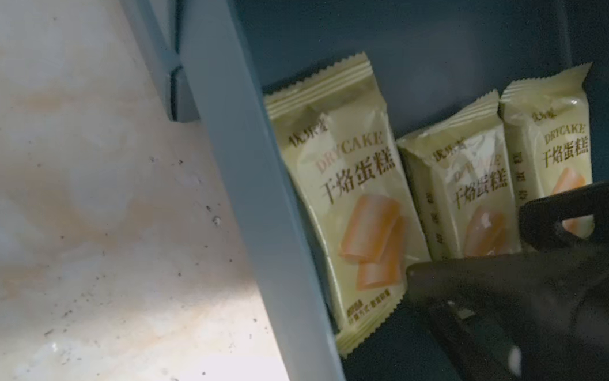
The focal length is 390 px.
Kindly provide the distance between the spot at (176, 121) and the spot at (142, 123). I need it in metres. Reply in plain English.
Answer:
Measured in 3D, the distance from the spot at (176, 121) to the spot at (142, 123) is 0.015 m.
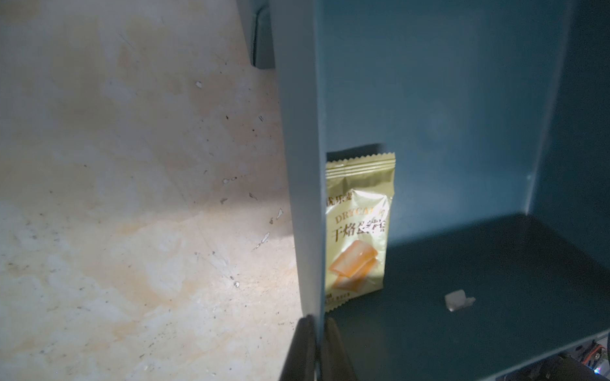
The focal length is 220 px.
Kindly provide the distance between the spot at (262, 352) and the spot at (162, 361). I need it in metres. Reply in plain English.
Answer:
Measured in 3D, the distance from the spot at (262, 352) to the spot at (162, 361) is 0.079 m.
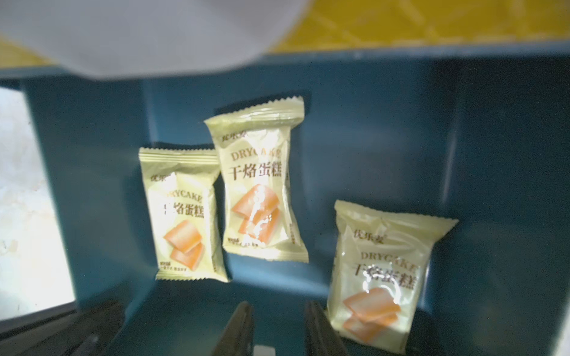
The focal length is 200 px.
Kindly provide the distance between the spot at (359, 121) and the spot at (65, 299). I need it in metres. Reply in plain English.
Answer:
Measured in 3D, the distance from the spot at (359, 121) to the spot at (65, 299) is 0.363 m.
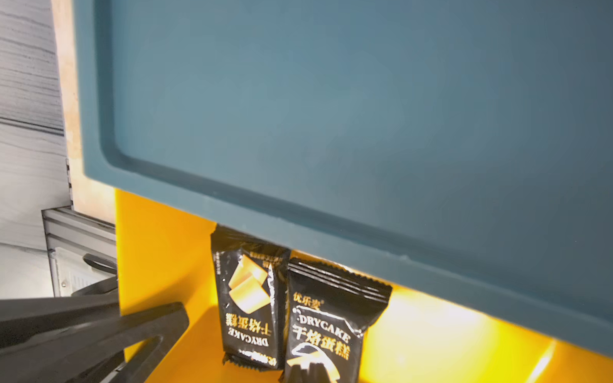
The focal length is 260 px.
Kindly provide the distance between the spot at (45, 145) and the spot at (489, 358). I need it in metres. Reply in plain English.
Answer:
Measured in 3D, the distance from the spot at (45, 145) to the spot at (489, 358) is 0.662 m.
